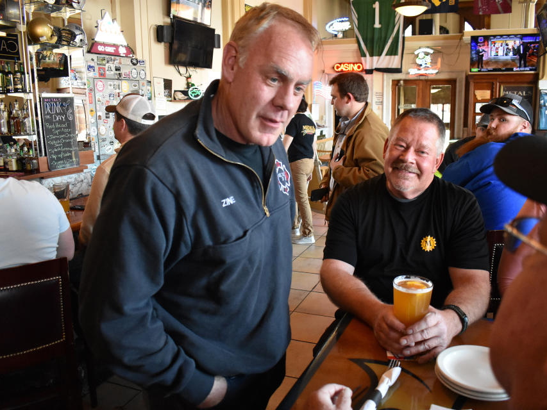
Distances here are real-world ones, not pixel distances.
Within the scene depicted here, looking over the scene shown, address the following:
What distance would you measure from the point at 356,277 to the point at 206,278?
85 cm

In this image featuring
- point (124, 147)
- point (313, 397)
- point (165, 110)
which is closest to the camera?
point (313, 397)

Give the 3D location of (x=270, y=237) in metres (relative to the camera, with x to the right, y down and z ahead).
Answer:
(-0.01, 0.10, 1.35)

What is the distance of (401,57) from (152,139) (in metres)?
11.9

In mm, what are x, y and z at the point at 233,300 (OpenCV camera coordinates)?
(-108, 255, 1222)

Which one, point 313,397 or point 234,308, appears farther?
point 234,308

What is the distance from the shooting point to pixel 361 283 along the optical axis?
5.45 feet

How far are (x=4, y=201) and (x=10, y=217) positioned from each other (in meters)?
0.08

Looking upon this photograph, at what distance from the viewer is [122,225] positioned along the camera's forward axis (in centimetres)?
104

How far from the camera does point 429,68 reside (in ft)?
40.5

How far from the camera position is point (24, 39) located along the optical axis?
4490 mm

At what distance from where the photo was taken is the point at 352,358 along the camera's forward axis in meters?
1.25

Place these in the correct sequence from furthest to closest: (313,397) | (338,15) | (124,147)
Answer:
(338,15) > (124,147) > (313,397)

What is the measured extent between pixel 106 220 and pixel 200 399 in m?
0.55

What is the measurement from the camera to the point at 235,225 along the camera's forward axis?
3.95 ft

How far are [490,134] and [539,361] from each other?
2856 millimetres

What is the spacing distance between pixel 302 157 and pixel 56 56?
283cm

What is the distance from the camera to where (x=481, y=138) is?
124 inches

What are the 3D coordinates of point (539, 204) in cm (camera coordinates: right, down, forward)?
(34, 0, 57)

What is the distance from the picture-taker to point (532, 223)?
59 centimetres

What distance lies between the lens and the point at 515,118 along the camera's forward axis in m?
3.00

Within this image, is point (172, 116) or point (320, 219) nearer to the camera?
point (172, 116)

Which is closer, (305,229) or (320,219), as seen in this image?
(305,229)
